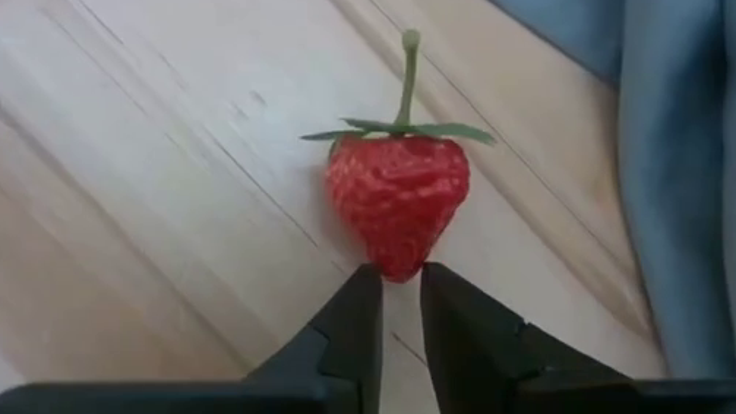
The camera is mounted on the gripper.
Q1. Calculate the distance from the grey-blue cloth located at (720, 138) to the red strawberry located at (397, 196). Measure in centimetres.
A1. 9.3 centimetres.

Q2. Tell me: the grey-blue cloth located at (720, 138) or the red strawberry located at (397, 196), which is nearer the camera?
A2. The red strawberry.

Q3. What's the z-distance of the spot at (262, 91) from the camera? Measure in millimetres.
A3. 118 millimetres.

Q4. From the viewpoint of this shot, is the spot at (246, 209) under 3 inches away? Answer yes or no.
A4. No.

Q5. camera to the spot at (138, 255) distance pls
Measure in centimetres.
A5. 10.7 centimetres.

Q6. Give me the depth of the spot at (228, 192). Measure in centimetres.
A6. 11.3 centimetres.

